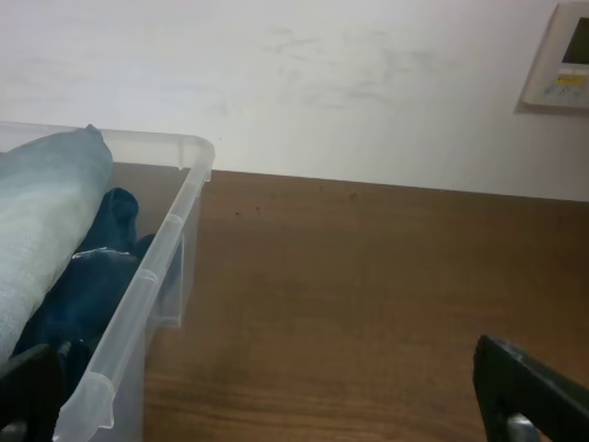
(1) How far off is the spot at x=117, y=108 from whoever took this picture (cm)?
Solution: approx. 57.0 cm
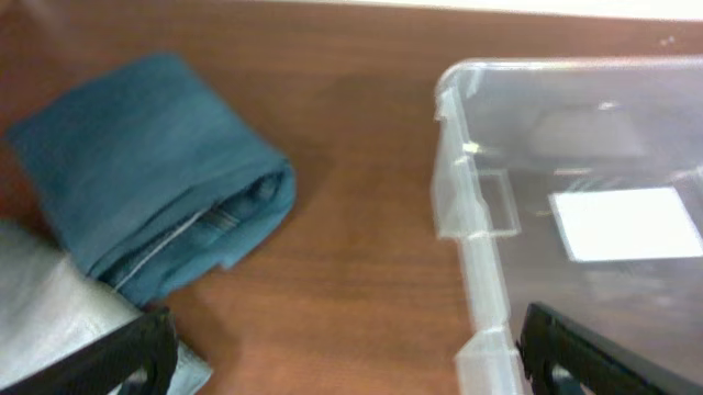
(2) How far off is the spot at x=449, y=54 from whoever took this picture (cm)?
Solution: approx. 46.5 cm
